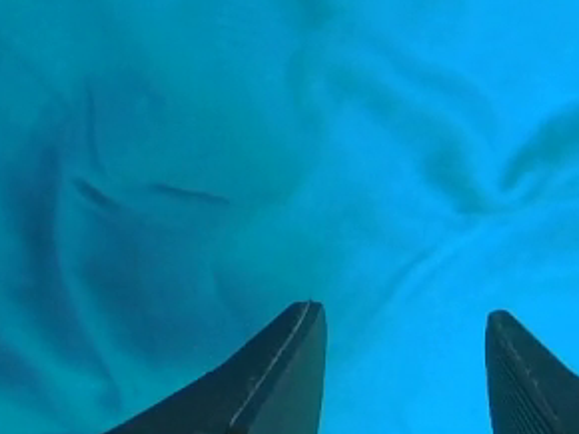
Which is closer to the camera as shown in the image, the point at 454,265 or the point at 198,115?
the point at 198,115

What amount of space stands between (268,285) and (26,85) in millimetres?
77

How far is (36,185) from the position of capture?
0.164 metres

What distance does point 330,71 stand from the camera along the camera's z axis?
0.176m

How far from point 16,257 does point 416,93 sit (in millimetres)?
95

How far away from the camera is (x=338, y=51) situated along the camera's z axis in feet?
0.570

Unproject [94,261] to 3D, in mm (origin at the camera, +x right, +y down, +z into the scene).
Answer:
(-41, 10, 177)

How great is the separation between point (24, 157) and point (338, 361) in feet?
0.346

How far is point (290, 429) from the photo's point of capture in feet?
0.376

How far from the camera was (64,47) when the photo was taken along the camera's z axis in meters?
0.153

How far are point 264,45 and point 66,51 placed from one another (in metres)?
0.039

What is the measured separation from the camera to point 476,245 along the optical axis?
0.218 meters

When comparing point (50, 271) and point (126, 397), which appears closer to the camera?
point (50, 271)

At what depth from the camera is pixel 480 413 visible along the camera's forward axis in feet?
0.859

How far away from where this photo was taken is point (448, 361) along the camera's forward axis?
0.242m

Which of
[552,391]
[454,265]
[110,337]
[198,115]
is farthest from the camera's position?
[454,265]

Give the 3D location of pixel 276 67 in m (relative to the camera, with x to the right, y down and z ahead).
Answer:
(-0.002, -0.032, 0.171)

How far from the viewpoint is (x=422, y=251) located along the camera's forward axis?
0.699ft

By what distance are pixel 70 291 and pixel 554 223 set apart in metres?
0.133

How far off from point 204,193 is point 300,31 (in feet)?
0.136

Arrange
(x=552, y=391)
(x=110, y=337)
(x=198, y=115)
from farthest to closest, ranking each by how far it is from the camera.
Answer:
(x=110, y=337) > (x=198, y=115) > (x=552, y=391)

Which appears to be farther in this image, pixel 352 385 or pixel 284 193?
pixel 352 385

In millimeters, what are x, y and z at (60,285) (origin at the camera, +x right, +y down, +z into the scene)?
(-48, 15, 177)
